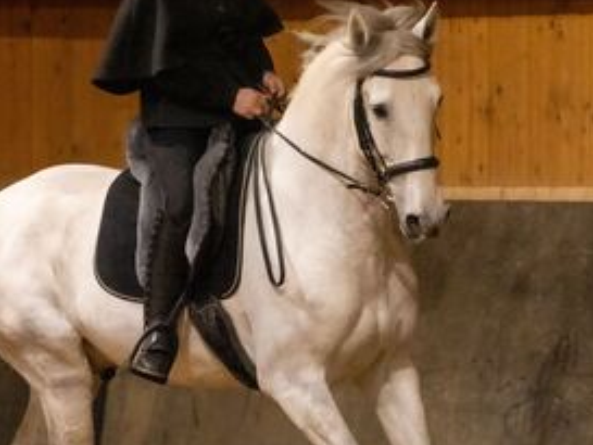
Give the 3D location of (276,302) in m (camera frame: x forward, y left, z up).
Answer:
(15.21, 0.06, -0.25)

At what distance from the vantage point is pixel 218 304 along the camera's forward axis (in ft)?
51.0

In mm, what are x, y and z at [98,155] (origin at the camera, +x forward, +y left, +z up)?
(23849, 980, 334)

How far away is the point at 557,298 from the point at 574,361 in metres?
0.35

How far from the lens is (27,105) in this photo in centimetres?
2381

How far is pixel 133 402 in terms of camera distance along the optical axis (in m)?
19.8

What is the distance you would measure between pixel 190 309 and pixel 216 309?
0.46 feet

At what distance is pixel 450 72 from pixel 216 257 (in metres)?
7.53

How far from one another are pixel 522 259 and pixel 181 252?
2163 millimetres

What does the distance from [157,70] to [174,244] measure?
1.85 ft

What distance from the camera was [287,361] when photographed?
15140 mm

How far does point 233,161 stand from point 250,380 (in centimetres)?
72

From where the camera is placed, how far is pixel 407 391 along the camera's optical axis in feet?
49.7

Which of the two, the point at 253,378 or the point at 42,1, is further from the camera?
the point at 42,1

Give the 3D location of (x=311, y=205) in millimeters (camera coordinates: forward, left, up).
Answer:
(15158, -48, 55)

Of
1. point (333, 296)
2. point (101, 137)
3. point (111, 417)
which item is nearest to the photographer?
point (333, 296)

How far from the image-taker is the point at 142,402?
19.7m

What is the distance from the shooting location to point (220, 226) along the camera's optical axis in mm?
15518

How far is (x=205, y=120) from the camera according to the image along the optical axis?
51.5 ft

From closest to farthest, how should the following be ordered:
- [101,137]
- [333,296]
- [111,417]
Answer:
1. [333,296]
2. [111,417]
3. [101,137]

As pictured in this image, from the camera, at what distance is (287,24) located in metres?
23.6

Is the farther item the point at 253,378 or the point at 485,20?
the point at 485,20

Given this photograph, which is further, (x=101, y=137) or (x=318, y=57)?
(x=101, y=137)
